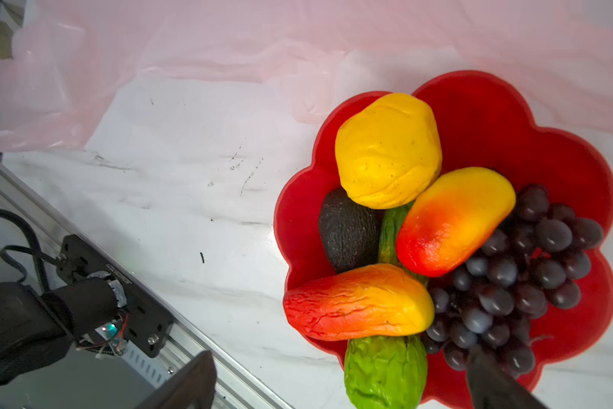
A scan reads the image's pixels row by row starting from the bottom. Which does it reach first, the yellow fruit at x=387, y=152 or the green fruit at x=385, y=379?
the green fruit
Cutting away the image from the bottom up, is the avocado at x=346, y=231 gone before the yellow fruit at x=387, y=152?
yes
